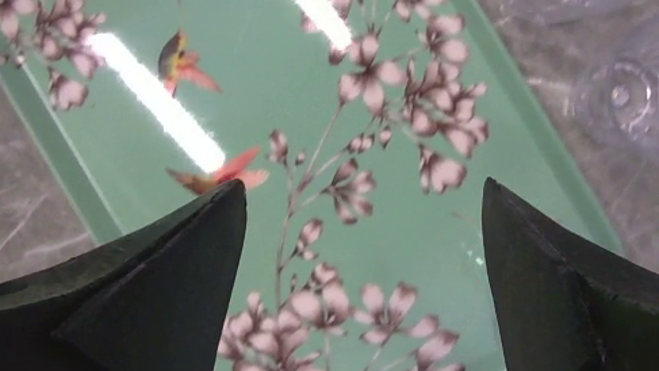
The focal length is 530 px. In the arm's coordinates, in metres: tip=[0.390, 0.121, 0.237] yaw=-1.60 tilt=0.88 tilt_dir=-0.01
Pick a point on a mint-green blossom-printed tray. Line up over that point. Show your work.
Mint-green blossom-printed tray: pixel (184, 35)
Going straight down, the gripper lands at: (383, 156)
Gap right in the picture ≈ -0.141 m
Gap up in the picture ≈ 0.084 m
Picture right, in the arm's axes = (cos(yaw), sin(yaw)) = (cos(-1.60), sin(-1.60)) = (-0.029, -1.000)
Picture up, in the arm's axes = (-sin(yaw), cos(yaw)) = (1.000, -0.029)
Move = gap right × picture right + gap up × picture up = -0.141 × (-0.029, -1.000) + 0.084 × (1.000, -0.029) = (0.088, 0.139) m
New position = tip + move = (0.390, 0.121) + (0.088, 0.139) = (0.478, 0.260) m
Distance to move = √(0.088² + 0.139²) = 0.165 m
Lined up before moving (within 0.02 m)? 0.165 ≥ 0.02, so no
